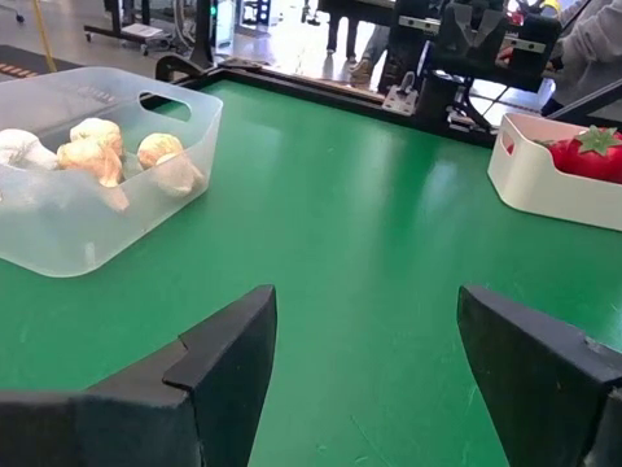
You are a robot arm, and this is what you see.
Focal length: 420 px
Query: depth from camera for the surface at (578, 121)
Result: 66.7 centimeters
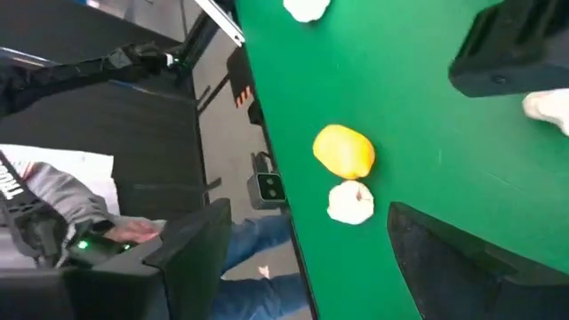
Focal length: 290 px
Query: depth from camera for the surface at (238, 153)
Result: 206.7 centimeters
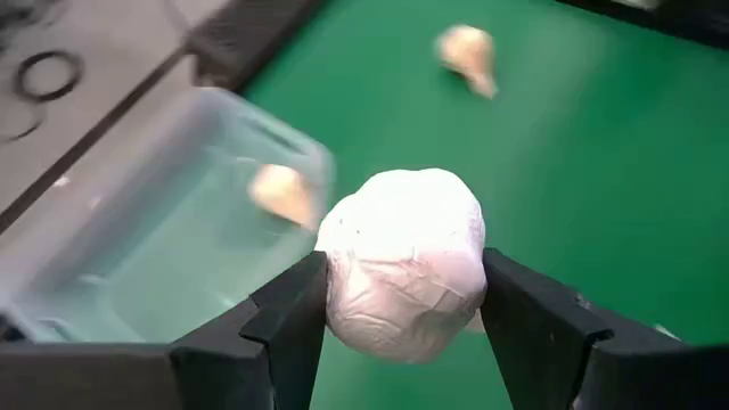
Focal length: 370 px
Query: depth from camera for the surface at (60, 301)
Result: 26.0 centimeters
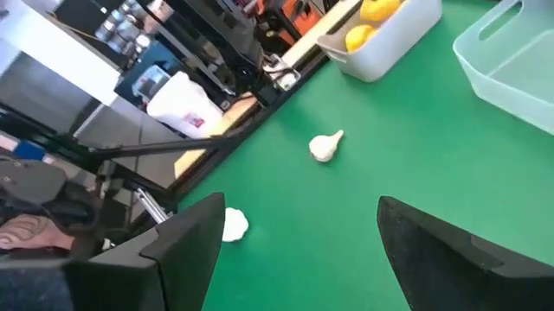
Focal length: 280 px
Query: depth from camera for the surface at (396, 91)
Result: 45.9 centimeters
